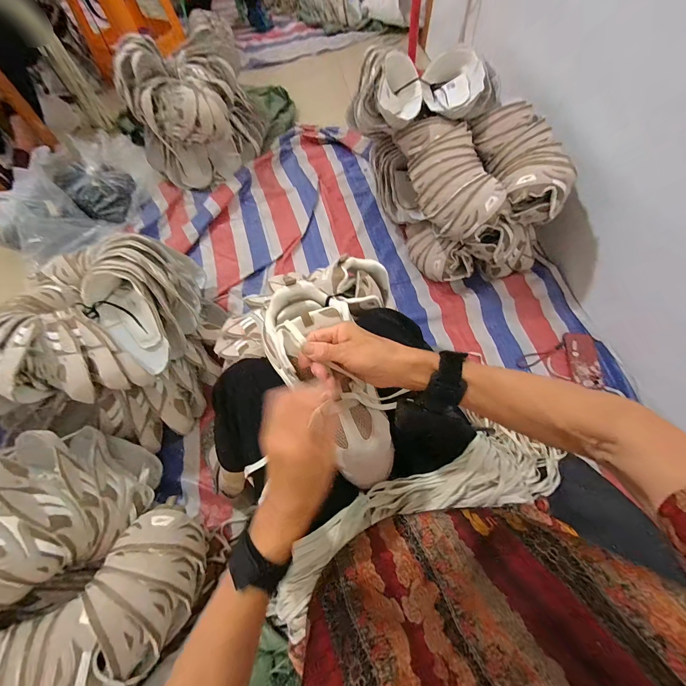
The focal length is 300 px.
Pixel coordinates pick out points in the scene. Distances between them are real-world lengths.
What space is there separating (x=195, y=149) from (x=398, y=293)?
38.93 inches

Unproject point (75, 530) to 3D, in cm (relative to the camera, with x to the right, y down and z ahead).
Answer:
(-44.9, 31.5, 50.1)

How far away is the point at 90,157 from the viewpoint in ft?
3.420

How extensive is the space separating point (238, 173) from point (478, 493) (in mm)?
1228

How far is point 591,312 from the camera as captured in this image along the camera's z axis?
2.804ft

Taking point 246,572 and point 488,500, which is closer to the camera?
point 246,572

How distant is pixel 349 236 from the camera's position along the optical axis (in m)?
1.037

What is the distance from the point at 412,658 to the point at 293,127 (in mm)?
1558

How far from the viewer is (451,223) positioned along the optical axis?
72.4 centimetres

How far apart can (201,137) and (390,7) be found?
1.338 metres

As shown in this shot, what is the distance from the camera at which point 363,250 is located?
1002mm

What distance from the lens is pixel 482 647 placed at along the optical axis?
0.683ft

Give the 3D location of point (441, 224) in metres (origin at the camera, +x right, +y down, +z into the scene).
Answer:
(0.246, -0.294, 0.742)

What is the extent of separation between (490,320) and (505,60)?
0.965 m

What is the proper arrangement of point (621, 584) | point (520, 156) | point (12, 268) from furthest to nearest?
point (12, 268)
point (520, 156)
point (621, 584)

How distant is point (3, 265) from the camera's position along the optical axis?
140.1 centimetres

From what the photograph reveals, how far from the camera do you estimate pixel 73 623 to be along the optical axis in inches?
17.14

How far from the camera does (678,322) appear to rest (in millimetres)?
654

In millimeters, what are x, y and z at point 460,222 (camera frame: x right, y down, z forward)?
(280, -287, 708)

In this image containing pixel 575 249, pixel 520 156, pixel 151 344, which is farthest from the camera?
pixel 575 249

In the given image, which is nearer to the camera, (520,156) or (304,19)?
(520,156)

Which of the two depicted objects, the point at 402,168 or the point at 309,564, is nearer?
the point at 309,564

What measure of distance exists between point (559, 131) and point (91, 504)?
1.495 m
